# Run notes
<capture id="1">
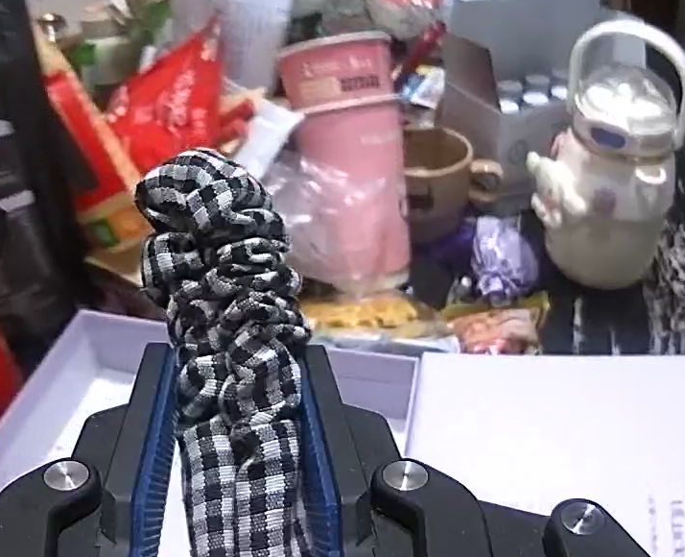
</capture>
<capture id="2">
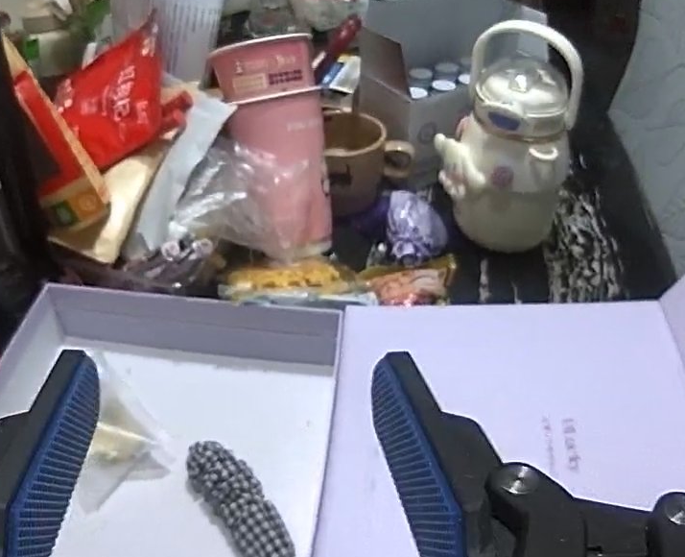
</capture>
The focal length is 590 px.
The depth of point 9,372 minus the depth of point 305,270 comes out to -8 centimetres.
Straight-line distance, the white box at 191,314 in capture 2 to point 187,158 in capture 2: 12 centimetres.
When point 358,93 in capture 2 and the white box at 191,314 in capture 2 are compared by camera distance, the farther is point 358,93 in capture 2.
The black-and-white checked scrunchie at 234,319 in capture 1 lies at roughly 11 centimetres from the camera.
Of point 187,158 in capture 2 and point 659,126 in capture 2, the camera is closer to point 187,158 in capture 2.
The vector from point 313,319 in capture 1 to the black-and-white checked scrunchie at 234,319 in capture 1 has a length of 25 centimetres.
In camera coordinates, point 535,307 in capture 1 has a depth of 38 centimetres.
